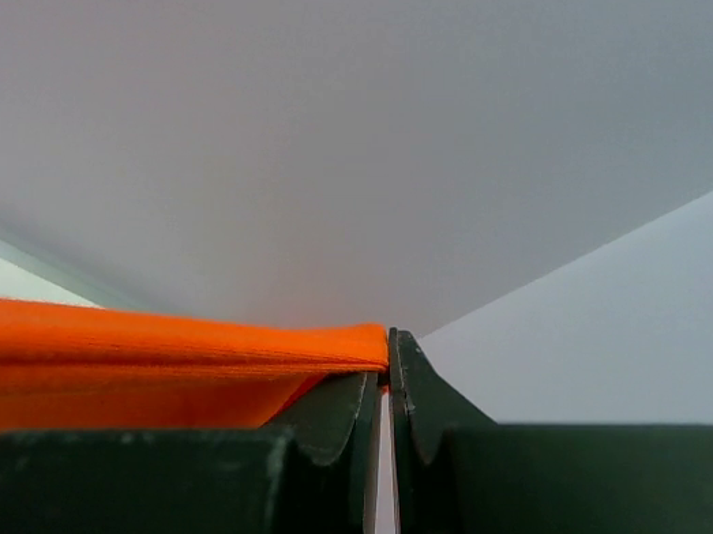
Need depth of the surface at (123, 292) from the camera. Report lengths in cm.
That's 69 cm.
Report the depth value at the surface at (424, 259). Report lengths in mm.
Its depth is about 616 mm.
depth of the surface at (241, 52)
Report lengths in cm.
Depth: 44 cm.
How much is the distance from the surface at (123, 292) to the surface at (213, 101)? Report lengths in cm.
Around 32 cm.
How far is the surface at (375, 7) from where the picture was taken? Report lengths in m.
I'd estimate 0.41 m.
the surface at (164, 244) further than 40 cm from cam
yes
